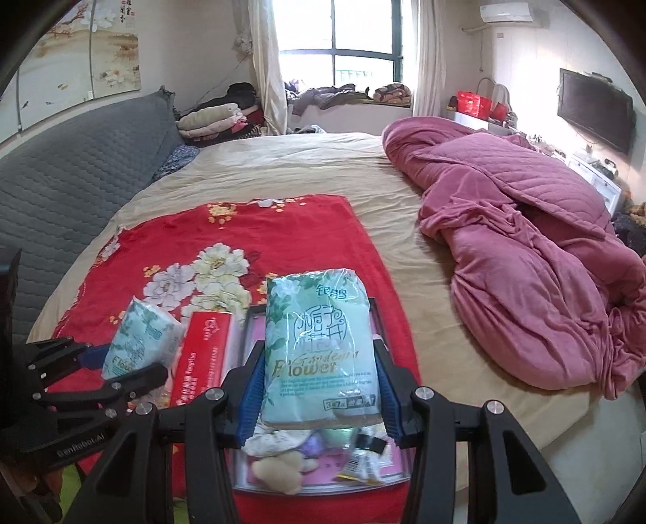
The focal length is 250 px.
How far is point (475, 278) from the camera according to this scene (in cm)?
38.7

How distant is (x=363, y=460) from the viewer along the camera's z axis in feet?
0.769

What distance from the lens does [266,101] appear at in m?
1.943

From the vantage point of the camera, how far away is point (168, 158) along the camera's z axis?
129.7cm

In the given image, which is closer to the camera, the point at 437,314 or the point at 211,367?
the point at 211,367

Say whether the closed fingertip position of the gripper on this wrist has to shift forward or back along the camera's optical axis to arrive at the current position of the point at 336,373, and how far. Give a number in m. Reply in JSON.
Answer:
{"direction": "back", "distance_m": 0.035}

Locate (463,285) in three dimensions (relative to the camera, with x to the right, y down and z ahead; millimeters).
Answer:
(269, 7, 413)

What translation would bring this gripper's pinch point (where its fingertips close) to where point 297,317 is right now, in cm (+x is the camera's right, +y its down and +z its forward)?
(-1.1, -2.1, -1.9)

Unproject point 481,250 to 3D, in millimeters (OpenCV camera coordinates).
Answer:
(295, -57, 382)

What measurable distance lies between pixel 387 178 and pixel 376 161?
230mm

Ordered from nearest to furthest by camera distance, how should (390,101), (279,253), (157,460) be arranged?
1. (157,460)
2. (279,253)
3. (390,101)

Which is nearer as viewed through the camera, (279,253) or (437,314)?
(437,314)

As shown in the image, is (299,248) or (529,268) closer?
(529,268)

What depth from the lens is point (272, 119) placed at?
201.9 cm

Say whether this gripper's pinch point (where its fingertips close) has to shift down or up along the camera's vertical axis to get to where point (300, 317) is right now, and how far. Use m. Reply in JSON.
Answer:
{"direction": "up", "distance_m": 0.021}

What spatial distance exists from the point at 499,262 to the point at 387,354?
38.3cm

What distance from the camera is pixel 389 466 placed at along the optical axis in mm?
250

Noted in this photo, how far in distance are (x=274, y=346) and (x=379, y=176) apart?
98.4cm

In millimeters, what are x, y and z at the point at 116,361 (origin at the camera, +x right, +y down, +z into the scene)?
(-157, 62, 135)

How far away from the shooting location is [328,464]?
25.9 centimetres

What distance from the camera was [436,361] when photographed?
1.187 ft

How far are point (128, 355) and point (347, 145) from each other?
147.5 centimetres

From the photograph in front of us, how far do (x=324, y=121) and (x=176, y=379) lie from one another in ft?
9.580

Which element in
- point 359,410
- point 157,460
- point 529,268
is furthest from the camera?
point 529,268

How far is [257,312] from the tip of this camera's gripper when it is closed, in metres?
0.318

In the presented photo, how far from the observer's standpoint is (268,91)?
1866 mm

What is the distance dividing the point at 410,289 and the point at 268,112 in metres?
2.372
